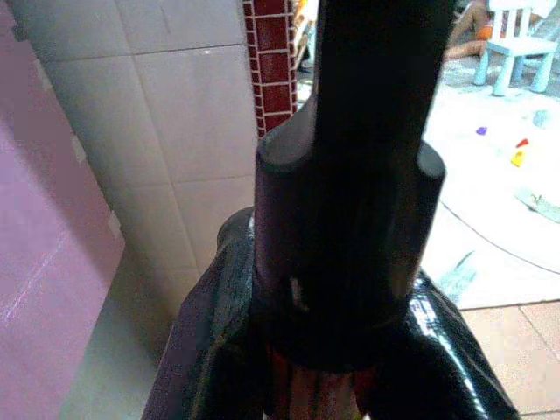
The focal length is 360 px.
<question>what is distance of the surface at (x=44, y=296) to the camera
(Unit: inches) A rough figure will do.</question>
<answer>16 in</answer>
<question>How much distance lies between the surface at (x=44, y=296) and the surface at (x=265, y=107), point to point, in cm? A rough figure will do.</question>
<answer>42 cm</answer>
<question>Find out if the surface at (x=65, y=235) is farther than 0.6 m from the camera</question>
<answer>no</answer>
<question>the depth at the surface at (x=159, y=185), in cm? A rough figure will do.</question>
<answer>70 cm</answer>
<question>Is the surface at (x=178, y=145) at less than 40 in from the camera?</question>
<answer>yes</answer>
